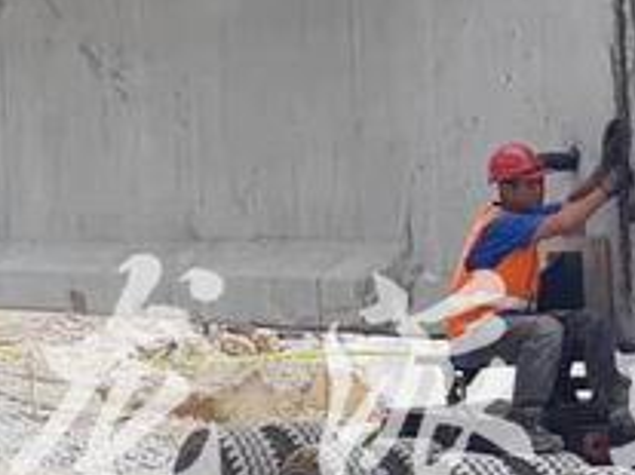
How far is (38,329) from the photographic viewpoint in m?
32.5

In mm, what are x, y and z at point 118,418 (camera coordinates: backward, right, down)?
(-24980, -1642, 1493)

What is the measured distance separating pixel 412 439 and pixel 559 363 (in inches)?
33.9

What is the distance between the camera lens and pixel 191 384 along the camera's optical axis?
2523cm

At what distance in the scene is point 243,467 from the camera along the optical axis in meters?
12.7

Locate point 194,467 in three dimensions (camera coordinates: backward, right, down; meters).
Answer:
(-13.12, -0.53, 1.00)

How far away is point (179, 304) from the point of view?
552 inches

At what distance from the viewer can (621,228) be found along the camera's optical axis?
10.9m

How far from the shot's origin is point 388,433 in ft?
39.1

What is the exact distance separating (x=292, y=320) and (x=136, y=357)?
15.0 m

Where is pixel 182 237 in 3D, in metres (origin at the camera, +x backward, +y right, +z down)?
(-14.27, -0.63, 0.00)

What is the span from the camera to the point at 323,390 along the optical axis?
23522mm

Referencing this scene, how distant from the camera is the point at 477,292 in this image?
1115cm

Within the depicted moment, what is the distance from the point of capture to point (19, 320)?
33.4m
